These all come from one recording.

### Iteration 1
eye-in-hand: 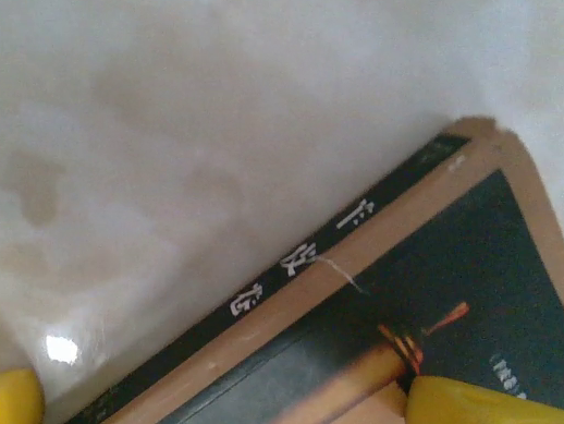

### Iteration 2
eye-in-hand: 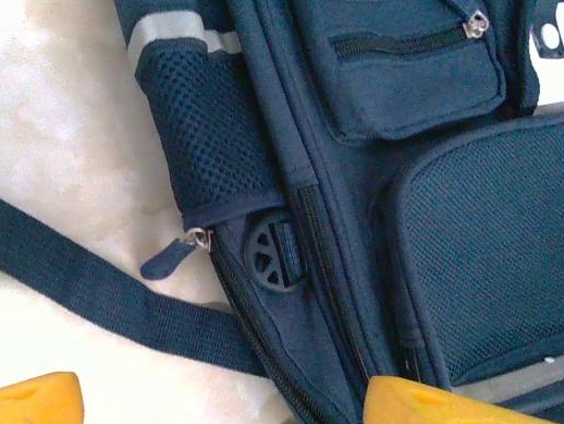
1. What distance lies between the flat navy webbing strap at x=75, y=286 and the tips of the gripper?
10.1 cm
